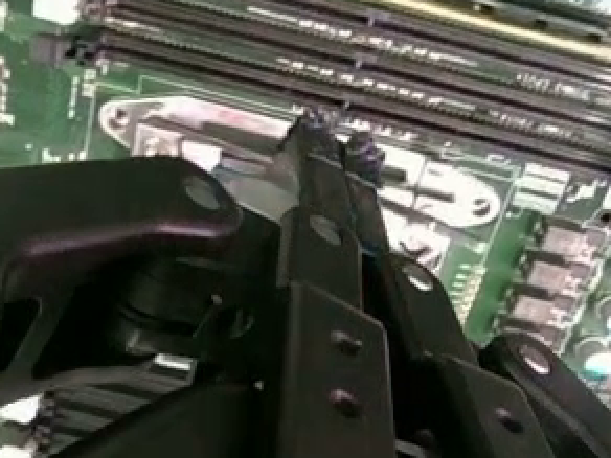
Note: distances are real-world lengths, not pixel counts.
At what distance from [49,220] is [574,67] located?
0.14 meters

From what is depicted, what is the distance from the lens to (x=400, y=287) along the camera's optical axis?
12.0 centimetres

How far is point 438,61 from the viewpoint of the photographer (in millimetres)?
196

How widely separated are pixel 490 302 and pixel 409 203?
0.04m

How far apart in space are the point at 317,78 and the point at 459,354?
10.4 centimetres

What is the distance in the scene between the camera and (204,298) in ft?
0.35

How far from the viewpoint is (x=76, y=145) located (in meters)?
0.21

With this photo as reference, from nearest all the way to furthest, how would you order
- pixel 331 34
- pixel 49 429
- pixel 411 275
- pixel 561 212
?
pixel 411 275, pixel 331 34, pixel 561 212, pixel 49 429

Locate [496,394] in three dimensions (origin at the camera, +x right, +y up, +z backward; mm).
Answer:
(22, -19, -98)

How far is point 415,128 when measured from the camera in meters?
0.20

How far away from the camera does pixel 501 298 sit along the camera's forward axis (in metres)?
0.23

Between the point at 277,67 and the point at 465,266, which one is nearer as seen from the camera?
the point at 277,67

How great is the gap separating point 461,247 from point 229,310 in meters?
0.12

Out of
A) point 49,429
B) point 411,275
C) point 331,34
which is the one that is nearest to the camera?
point 411,275

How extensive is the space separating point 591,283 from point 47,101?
149mm

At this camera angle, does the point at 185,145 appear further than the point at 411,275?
Yes

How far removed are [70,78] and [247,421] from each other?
0.14m

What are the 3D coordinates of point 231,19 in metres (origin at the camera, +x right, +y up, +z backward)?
(-0.017, 0.048, -0.190)

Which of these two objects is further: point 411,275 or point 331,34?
point 331,34

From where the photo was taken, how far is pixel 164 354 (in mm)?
107

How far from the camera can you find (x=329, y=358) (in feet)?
0.29

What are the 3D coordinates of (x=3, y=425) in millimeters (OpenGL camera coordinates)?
(-87, -56, -233)

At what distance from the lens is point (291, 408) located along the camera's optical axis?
77 mm
